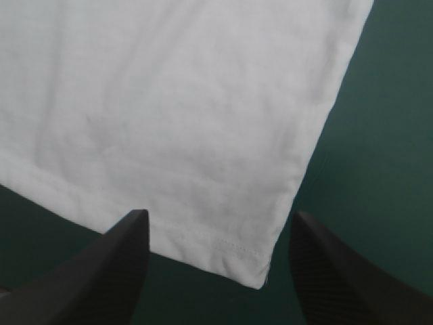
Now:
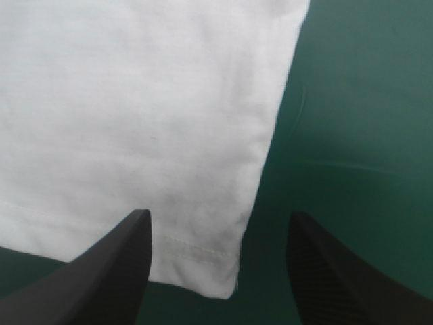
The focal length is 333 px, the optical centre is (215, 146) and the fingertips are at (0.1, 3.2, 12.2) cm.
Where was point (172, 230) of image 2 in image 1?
[224, 234]
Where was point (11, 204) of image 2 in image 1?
[110, 202]
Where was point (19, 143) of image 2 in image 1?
[128, 161]
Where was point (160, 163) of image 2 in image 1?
[223, 186]
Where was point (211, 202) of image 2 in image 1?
[255, 217]
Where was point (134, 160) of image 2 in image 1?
[205, 182]
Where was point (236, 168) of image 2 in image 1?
[276, 195]
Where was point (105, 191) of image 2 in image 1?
[180, 201]
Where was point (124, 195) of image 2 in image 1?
[194, 205]
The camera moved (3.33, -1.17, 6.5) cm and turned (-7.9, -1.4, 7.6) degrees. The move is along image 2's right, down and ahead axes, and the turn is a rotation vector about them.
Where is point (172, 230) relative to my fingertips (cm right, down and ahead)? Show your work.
Match in image 1: (224, 234)
Lens distortion: small
Without the rotation = (224, 234) rotated by (7.9, 1.4, -7.6) degrees = (240, 184)
Parallax in x = 240 - 172 = 68 px
Pixels from centre = 240 - 215 = 25 px
Depth = (focal length * move right - pixels from centre * move ahead) / parallax = (333 * 3.33 - 25 * 6.5) / 68 = (1108.89 - 162.5) / 68 = 946.39 / 68 = 13.9 cm
Right of the camera = (x - centre x) * depth / focal length = (172 - 215) * 13.9 / 333 = -1.8 cm
Down from the camera = (y - centre y) * depth / focal length = (230 - 146) * 13.9 / 333 = 3.5 cm
From the fingertips = (right, down, depth) - fingertips = (-1.8, 3.5, 13.9) - (0.1, 3.2, 12.2) = (-1.9, 0.3, 1.7) cm
If I closed now, would that point be between the fingertips? maybe
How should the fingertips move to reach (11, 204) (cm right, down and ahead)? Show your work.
Match in image 1: (110, 202)
Lens distortion: small
Without the rotation = (110, 202) rotated by (7.9, 1.4, -7.6) degrees = (126, 168)
Parallax in x = 126 - 11 = 115 px
Pixels from centre = 126 - 215 = -89 px
Depth = (focal length * move right - pixels from centre * move ahead) / parallax = (333 * 3.33 - (-89) * 6.5) / 115 = (1108.89 - (-578.5)) / 115 = 1687.39 / 115 = 14.7 cm
Right of the camera = (x - centre x) * depth / focal length = (11 - 215) * 14.7 / 333 = -9.0 cm
Down from the camera = (y - centre y) * depth / focal length = (204 - 146) * 14.7 / 333 = 2.6 cm
From the fingertips = (right, down, depth) - fingertips = (-9.0, 2.6, 14.7) - (0.1, 3.2, 12.2) = (-9.1, -0.6, 2.5) cm
If I closed now, would that point be between the fingertips? no
